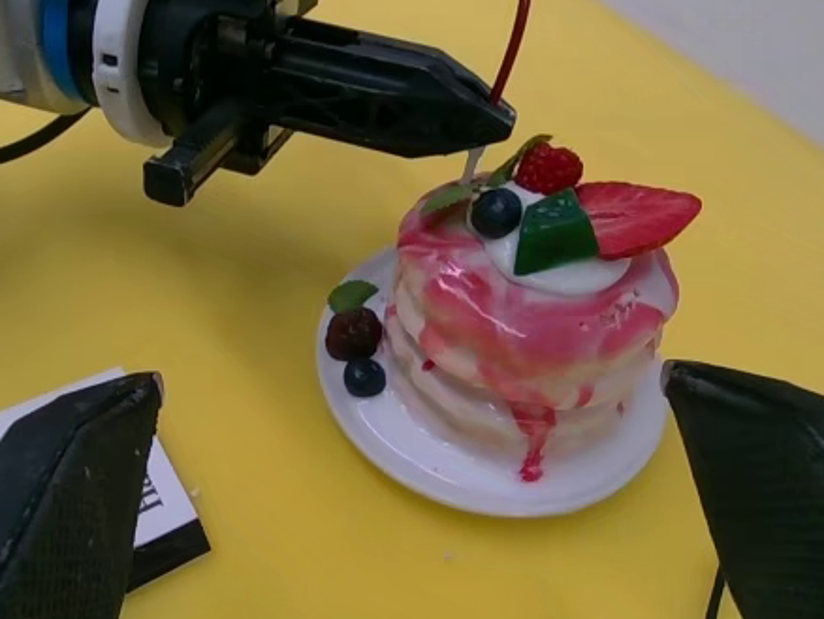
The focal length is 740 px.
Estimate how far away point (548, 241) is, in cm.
19.8
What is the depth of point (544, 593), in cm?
21.8
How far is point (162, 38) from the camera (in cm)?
21.1
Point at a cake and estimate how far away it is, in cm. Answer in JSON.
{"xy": [535, 296], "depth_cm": 19.9}
